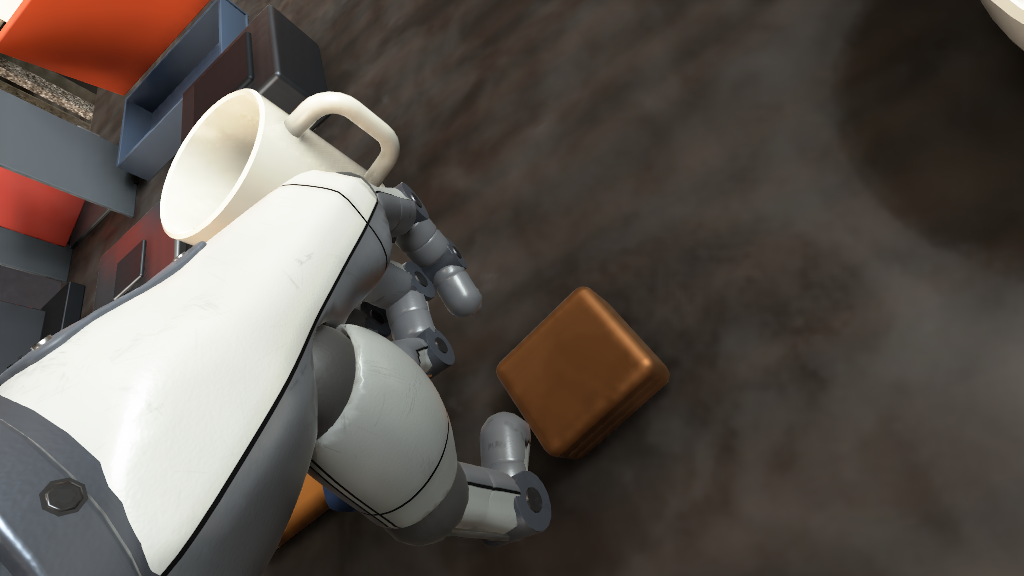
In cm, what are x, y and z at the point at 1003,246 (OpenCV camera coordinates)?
(15.8, -1.3, 16.8)

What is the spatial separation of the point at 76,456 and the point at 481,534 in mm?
97

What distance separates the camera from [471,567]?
22.7 centimetres

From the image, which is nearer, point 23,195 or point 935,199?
point 935,199

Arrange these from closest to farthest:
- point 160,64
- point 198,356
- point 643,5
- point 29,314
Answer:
point 198,356 → point 643,5 → point 29,314 → point 160,64

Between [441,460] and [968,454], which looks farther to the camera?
[968,454]

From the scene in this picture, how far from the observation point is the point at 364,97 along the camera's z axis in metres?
0.399

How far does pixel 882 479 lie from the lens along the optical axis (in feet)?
0.539

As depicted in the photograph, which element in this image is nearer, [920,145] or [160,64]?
[920,145]

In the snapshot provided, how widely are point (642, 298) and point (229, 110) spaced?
0.838 feet

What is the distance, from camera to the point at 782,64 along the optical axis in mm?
228

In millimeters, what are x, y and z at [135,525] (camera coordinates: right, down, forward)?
(-44, 28, 60)

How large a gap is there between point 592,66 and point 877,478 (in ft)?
0.755

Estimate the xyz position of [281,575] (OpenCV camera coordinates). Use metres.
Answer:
(-0.126, 0.157, 0.284)

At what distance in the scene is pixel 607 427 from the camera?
20.4cm

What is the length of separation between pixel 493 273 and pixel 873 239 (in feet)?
0.542

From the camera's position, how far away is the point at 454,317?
27.9 cm

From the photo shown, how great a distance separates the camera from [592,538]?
0.671 ft

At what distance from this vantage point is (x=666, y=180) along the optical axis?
0.785ft

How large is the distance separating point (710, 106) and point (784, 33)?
1.70 inches

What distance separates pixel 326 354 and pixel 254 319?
0.049 feet

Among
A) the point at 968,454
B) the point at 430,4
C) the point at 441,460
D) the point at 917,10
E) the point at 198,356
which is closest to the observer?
the point at 198,356

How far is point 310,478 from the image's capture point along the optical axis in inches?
10.66
